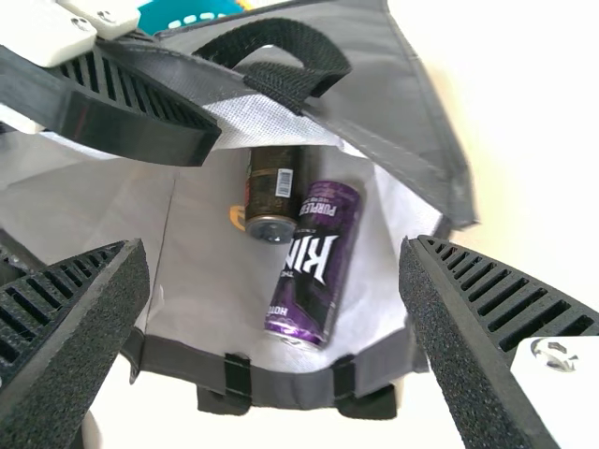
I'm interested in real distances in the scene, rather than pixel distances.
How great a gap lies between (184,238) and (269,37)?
19.1 centimetres

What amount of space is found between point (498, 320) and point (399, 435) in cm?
28.1

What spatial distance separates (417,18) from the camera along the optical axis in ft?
1.52

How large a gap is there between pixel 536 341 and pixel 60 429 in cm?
8.9

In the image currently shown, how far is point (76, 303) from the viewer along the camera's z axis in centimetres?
8.1

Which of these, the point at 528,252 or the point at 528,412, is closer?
the point at 528,412

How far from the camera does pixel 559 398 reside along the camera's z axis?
0.181ft

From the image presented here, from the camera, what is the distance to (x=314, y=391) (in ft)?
0.94

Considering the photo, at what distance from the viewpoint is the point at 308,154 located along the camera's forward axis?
1.393 ft

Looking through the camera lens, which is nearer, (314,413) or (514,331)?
(514,331)

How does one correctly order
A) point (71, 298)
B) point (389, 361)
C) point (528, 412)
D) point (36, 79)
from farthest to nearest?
point (389, 361) > point (36, 79) > point (71, 298) > point (528, 412)

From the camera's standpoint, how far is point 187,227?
0.34m

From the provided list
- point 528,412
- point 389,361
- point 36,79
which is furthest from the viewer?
point 389,361

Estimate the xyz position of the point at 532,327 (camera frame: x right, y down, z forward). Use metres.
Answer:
(0.046, 0.021, 0.072)

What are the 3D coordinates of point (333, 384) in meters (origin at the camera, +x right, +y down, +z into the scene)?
(0.026, 0.123, 0.280)

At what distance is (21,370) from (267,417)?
0.31 m

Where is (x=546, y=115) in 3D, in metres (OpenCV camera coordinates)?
(0.260, -0.115, 0.384)

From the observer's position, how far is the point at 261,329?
30.8 cm

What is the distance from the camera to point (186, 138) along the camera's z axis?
0.517 feet

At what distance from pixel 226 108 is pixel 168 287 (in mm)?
173

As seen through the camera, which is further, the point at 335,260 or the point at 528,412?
the point at 335,260

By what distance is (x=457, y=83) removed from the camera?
466 millimetres

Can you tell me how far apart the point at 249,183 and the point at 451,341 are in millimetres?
333
